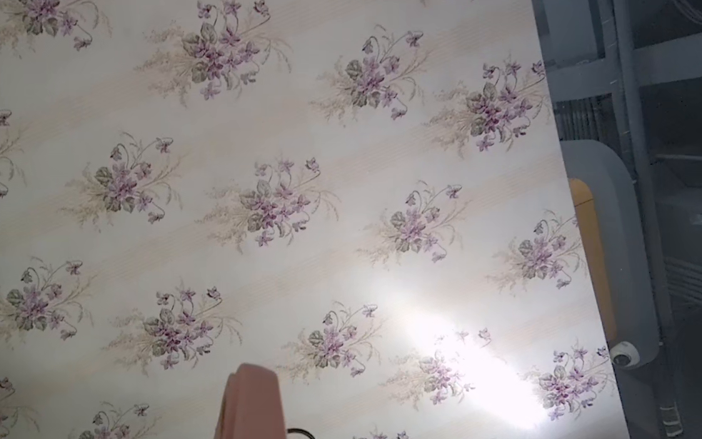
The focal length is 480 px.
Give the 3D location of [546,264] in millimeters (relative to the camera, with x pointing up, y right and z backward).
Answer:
(-73, 306, -849)

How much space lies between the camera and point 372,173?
0.750 m

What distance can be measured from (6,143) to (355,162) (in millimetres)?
493

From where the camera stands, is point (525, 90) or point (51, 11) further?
point (525, 90)

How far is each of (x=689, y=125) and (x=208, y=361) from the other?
8.582ft

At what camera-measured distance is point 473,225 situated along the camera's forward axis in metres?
0.807

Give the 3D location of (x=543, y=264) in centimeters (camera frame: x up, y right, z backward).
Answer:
(-7.3, 30.0, -84.7)

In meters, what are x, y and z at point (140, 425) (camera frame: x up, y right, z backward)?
(-0.305, -0.334, -0.691)

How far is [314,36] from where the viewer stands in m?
0.700

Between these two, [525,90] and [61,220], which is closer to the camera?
[61,220]

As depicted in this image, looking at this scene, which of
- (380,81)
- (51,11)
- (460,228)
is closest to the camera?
(51,11)

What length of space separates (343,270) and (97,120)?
0.413 meters

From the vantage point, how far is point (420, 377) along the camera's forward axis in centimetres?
81.2

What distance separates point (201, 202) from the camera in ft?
2.239

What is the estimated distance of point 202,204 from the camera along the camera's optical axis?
0.683 m

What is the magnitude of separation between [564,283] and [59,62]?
82.9cm

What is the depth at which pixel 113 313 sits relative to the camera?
663 millimetres

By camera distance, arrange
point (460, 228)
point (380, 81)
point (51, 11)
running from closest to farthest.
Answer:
1. point (51, 11)
2. point (380, 81)
3. point (460, 228)

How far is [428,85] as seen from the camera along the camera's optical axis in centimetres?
75.8

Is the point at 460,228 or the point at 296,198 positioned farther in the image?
the point at 460,228

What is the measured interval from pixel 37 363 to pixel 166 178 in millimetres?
328

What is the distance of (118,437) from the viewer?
0.683 metres

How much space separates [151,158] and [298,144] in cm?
21.3
